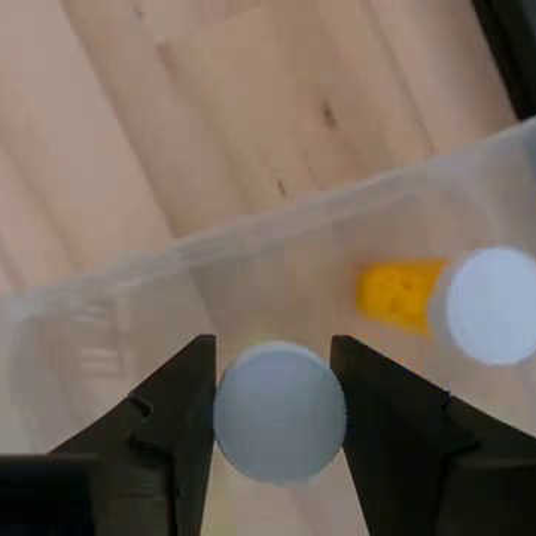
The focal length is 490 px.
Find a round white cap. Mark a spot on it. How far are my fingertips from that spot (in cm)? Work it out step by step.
Where the fingertips would meet: at (281, 354), depth ~ 10.9 cm
Round white cap: at (279, 413), depth ~ 9.6 cm
Ahead = object depth - fingertip depth = 9.6 - 10.9 = -1.3 cm
Right of the fingertips ~ -0.2 cm
Down from the fingertips ~ 0.9 cm
Total distance = sqrt(ahead**2 + right**2 + down**2) = sqrt((-1.3)**2 + (-0.2)**2 + 0.9**2) = 1.6 cm
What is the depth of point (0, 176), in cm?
16.1
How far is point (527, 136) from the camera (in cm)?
17.8
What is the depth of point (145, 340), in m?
0.169
